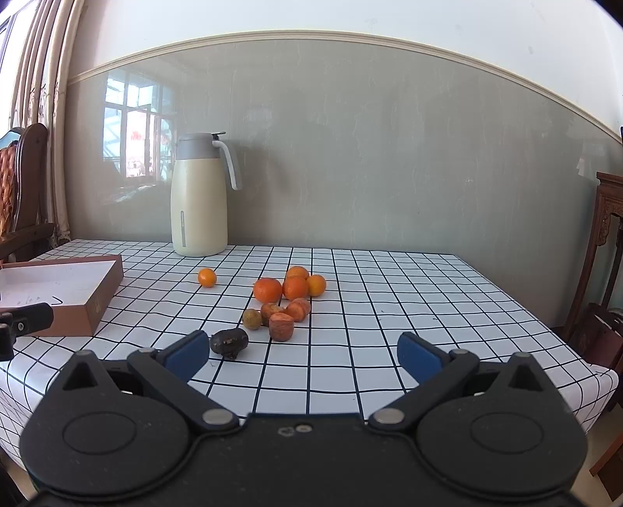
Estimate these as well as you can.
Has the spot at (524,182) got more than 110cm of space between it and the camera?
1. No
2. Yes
1. No
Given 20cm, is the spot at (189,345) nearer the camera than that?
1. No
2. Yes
2. Yes
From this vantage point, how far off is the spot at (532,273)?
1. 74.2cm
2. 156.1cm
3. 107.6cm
1. 74.2cm
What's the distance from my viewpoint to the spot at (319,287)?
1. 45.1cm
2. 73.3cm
1. 45.1cm
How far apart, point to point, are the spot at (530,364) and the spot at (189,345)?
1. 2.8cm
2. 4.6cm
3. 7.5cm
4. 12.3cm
4. 12.3cm
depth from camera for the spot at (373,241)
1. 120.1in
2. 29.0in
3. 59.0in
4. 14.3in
2. 29.0in
